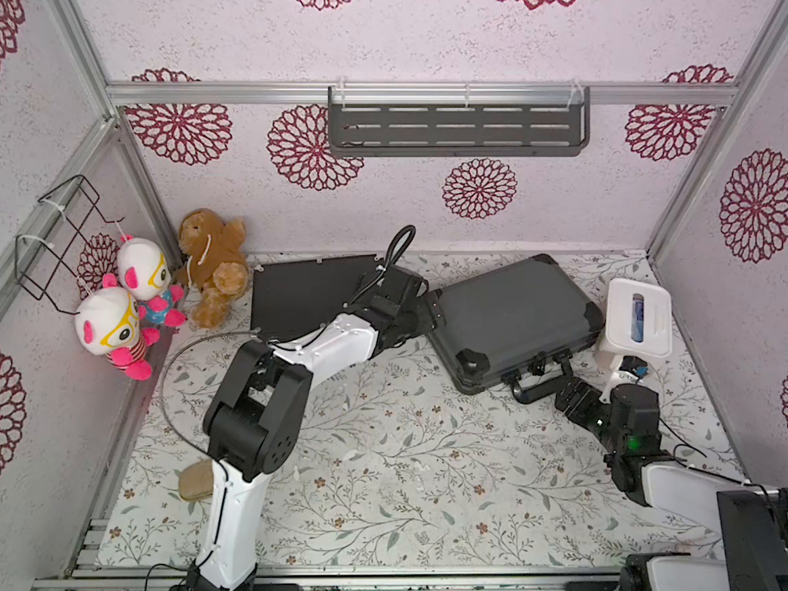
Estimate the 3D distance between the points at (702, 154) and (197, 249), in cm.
110.1
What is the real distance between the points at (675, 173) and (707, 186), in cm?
7.0
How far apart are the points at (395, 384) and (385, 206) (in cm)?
42.8
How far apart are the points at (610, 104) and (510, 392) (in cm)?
59.9
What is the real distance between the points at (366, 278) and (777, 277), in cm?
77.8
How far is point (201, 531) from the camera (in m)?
0.83
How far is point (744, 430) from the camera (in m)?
0.98
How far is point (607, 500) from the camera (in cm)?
86.5
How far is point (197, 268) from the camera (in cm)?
112.6
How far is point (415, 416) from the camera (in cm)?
96.3
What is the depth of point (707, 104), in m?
0.99
